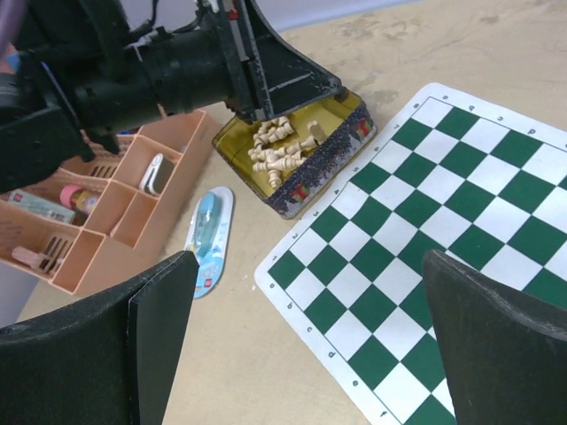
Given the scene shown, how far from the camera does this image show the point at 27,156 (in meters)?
0.27

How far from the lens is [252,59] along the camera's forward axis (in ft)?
0.98

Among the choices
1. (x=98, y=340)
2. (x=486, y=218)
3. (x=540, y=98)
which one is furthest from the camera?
(x=540, y=98)

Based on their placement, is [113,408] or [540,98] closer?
[113,408]

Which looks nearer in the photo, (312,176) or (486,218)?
(486,218)

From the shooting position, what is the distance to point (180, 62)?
0.937ft

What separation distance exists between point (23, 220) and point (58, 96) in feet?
1.83

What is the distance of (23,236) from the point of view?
72.1 cm

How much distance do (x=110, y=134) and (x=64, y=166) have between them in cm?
55.5

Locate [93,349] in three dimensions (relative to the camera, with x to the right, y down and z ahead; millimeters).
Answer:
(-39, 29, 82)

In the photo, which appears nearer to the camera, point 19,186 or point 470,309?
point 470,309

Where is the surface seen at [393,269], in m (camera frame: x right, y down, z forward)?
(0.114, 0.059, 0.388)

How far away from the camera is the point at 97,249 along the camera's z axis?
518 millimetres

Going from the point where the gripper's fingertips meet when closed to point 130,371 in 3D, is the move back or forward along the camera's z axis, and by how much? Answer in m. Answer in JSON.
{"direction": "back", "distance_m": 0.051}

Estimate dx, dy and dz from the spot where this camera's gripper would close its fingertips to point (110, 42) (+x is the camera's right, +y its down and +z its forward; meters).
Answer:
(-0.123, -0.129, 0.112)

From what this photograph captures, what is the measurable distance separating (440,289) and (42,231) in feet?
2.58

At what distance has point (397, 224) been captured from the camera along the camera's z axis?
1.338ft

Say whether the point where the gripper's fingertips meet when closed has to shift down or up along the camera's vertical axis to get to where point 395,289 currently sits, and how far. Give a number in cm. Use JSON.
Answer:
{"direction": "down", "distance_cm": 5.9}

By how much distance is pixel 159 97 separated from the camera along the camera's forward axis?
28.9 centimetres

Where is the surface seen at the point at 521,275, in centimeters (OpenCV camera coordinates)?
(21.1, 5.6, 32.3)

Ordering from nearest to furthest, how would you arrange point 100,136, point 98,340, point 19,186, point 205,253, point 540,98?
1. point 98,340
2. point 19,186
3. point 100,136
4. point 540,98
5. point 205,253

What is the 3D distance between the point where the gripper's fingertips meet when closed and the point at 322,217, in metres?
0.32

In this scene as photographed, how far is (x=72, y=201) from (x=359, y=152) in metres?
0.50

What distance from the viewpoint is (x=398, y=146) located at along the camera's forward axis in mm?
457

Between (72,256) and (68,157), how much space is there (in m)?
0.32

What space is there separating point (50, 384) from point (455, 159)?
1.375 ft

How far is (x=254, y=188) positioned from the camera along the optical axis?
49.2cm
